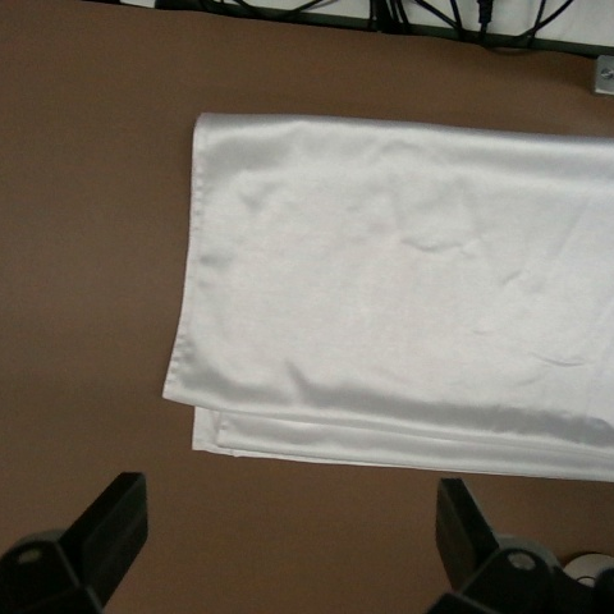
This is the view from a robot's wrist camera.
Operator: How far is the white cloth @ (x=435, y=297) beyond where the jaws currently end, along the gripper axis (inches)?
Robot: 14.2 in from the fingertips.
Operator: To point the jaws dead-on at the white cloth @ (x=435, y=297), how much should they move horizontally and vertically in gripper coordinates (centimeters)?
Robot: Move the gripper 12.7 cm to the right and 4.7 cm up.
